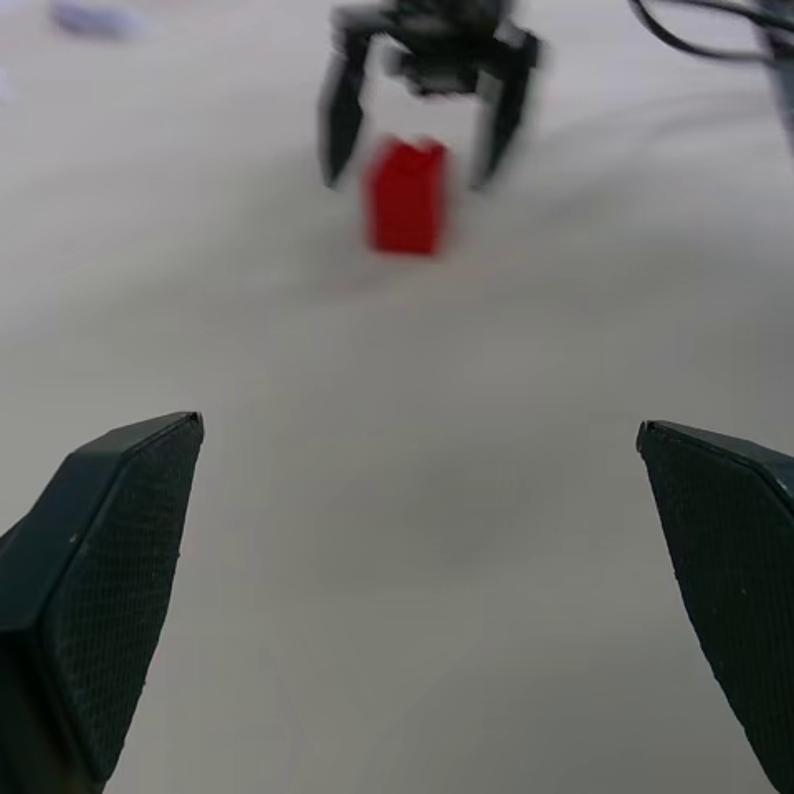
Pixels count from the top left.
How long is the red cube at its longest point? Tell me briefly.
Based on the photo, the length of the red cube is estimated at 0.048 meters.
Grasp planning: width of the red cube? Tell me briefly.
The width across the red cube works out to 0.034 meters.
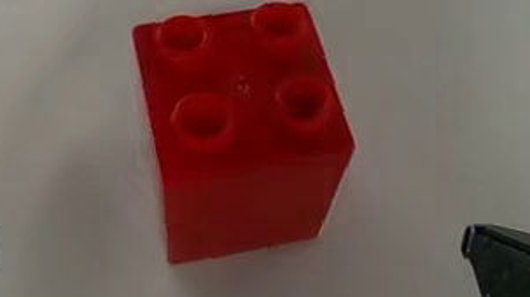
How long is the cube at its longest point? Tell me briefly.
Based on the photo, the length of the cube is estimated at 0.045 meters.
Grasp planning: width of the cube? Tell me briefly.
The width across the cube works out to 0.032 meters.
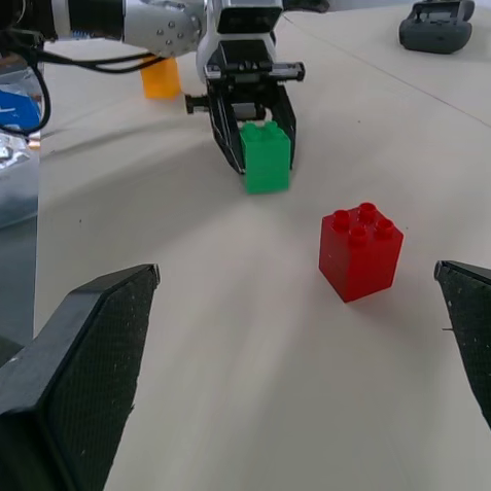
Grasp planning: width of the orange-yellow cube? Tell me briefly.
The width across the orange-yellow cube works out to 0.038 meters.
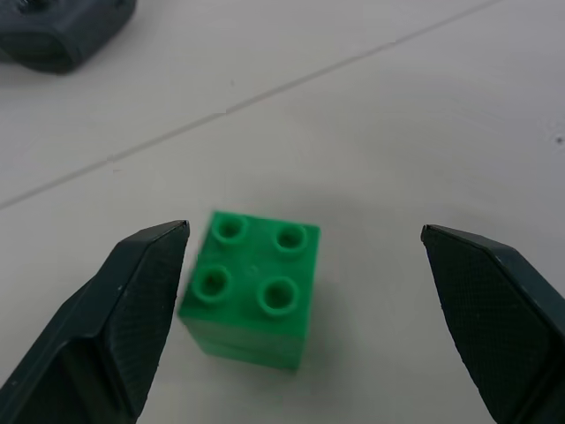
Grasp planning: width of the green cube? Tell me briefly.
The width across the green cube works out to 0.032 meters.
